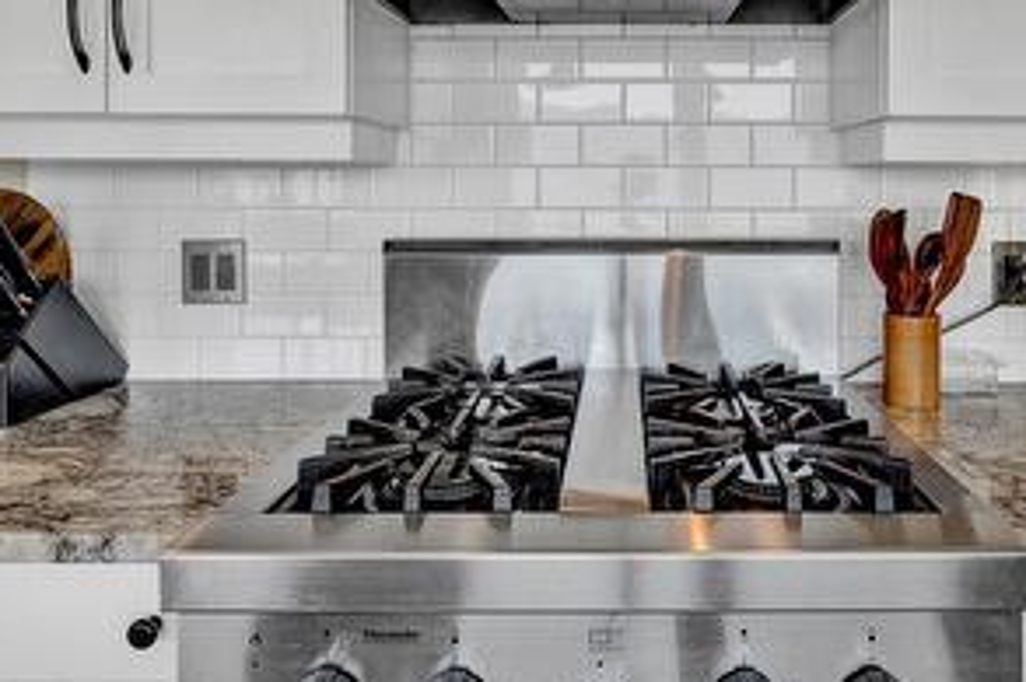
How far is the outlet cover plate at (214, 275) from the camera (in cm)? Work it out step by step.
Opposite edges: (181, 271), (246, 271)
True size: about 11.1 cm
Size in pixels = 246 - 181 = 65 px
Focal length: about 1230 px
Distance = focal length * true size / size in pixels = 1230 * 11.1 / 65 = 210.0 cm
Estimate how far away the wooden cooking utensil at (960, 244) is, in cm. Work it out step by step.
Opposite edges: (966, 193), (936, 312)
True size: about 18.5 cm
Size in pixels = sqrt((966 - 936)^2 + (312 - 193)^2) = 123 px
Distance = focal length * true size / size in pixels = 1230 * 18.5 / 123 = 185.0 cm
